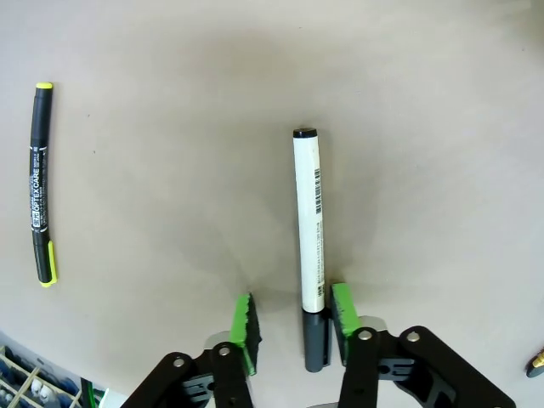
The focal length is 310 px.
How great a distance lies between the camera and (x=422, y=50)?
0.105 meters

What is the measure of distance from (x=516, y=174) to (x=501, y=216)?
0.023 metres

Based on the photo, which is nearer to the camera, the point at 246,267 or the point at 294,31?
the point at 294,31

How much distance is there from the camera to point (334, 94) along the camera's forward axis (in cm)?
11.7

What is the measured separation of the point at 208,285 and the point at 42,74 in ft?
0.489

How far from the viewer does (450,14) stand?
9.6 centimetres

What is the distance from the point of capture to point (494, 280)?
0.143 m

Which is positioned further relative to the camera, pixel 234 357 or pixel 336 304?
pixel 336 304

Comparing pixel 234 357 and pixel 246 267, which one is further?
pixel 246 267

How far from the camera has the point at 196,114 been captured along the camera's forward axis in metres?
0.125

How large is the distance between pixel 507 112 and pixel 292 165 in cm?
10.7

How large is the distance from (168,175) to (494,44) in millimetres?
164

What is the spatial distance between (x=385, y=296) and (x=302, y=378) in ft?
0.281

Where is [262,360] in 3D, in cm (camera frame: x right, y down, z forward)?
(-0.5, 9.9, 18.0)

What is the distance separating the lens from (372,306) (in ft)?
0.510

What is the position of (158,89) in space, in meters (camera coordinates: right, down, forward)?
(-0.049, -0.051, 0.122)

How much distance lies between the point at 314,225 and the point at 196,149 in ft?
0.202

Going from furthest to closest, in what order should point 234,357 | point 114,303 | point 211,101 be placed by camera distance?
point 114,303
point 211,101
point 234,357

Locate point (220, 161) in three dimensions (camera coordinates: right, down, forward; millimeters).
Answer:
(-22, -20, 132)

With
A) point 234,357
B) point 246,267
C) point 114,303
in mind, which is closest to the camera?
point 234,357

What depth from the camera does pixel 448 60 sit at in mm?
105

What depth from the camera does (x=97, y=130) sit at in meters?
0.132

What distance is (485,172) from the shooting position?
121mm
